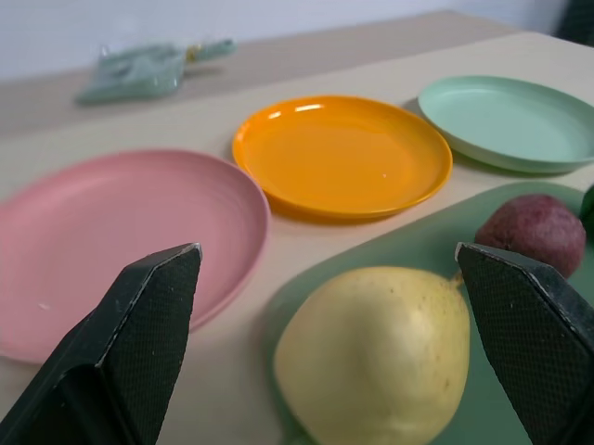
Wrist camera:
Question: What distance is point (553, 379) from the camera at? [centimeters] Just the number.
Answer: 6.4

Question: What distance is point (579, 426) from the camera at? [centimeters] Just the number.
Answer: 6.1

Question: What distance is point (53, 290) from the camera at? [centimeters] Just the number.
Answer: 22.5

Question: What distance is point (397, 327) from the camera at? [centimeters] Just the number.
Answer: 13.1

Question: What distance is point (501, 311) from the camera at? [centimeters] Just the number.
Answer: 8.1

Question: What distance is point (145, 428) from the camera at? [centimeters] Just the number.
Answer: 6.6

